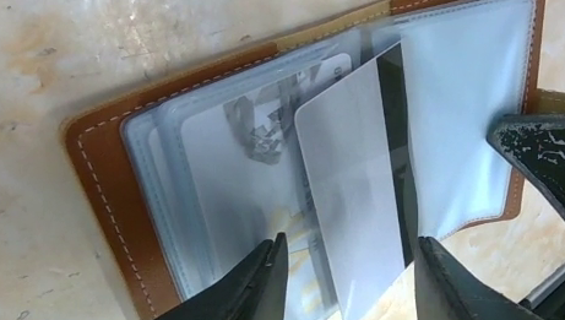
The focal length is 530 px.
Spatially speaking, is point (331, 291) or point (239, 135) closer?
point (239, 135)

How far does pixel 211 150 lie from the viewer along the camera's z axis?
0.439 ft

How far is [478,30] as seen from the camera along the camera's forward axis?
0.171m

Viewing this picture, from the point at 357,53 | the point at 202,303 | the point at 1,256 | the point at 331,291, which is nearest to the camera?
the point at 202,303

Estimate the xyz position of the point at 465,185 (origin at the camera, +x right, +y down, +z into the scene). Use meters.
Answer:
(0.073, 0.010, 0.203)

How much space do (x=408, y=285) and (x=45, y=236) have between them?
0.147m

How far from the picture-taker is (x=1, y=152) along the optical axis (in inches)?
4.70

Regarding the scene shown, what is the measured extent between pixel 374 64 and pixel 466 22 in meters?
0.039

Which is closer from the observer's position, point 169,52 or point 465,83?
point 169,52

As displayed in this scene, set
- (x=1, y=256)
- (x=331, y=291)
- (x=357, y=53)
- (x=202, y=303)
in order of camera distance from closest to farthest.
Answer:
(x=202, y=303) < (x=1, y=256) < (x=357, y=53) < (x=331, y=291)

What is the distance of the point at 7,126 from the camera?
0.118 metres

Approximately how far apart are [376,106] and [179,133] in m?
0.062

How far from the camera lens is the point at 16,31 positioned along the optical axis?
0.114 metres

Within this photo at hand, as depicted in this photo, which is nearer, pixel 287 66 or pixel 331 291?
pixel 287 66

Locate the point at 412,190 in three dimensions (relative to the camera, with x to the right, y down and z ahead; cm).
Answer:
(4.7, 1.1, 18.5)

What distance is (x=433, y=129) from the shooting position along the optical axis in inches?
7.16

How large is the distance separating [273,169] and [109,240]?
0.146ft

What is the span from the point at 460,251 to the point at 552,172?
69 mm

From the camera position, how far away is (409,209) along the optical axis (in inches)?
7.38

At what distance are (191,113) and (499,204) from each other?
0.482ft

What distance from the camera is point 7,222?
125mm

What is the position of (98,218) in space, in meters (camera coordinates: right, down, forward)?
(-0.043, 0.014, 0.130)

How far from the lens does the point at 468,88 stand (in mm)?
181
